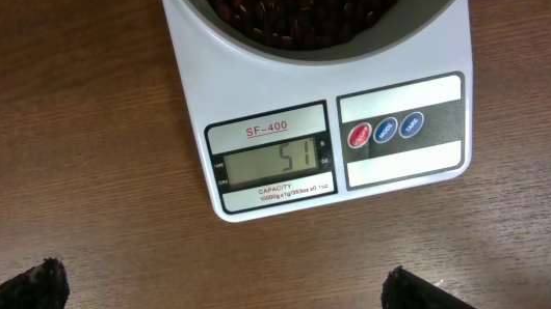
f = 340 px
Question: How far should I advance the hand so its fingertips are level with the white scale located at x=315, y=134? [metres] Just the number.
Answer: 0.11

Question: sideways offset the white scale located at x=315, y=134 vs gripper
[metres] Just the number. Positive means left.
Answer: -0.05

